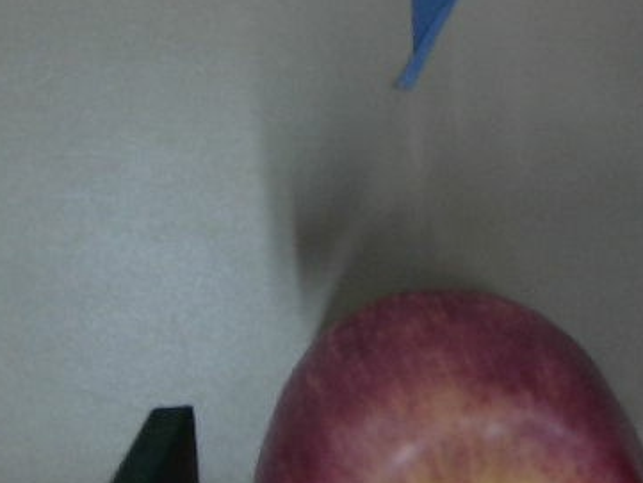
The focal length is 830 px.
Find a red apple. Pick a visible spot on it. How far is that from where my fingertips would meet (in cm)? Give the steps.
Where the fingertips would meet: at (442, 419), depth ≈ 16.0 cm
Red apple: at (442, 419), depth ≈ 13.0 cm
Ahead = object depth - fingertip depth = 13.0 - 16.0 = -3.0 cm
Right of the fingertips ≈ -0.2 cm
Down from the fingertips ≈ -1.1 cm
Straight-line distance = sqrt(ahead^2 + right^2 + down^2) = sqrt((-3.0)^2 + (-0.2)^2 + (-1.1)^2) = 3.2 cm
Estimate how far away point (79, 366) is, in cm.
18.9
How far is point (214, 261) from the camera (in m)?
0.18
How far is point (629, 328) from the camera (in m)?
0.18
